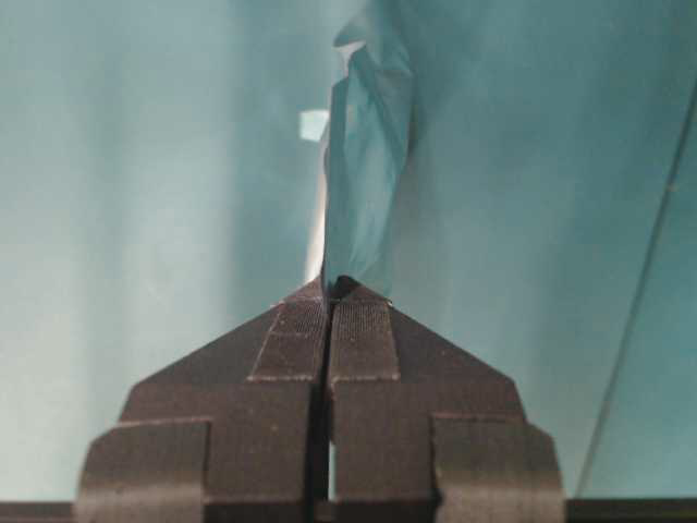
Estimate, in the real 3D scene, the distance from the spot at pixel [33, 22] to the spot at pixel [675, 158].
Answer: 269 mm
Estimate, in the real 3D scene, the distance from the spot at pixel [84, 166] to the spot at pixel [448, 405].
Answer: 250 mm
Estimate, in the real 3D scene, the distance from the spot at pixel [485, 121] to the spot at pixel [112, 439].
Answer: 245 mm
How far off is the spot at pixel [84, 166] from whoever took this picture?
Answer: 297 mm
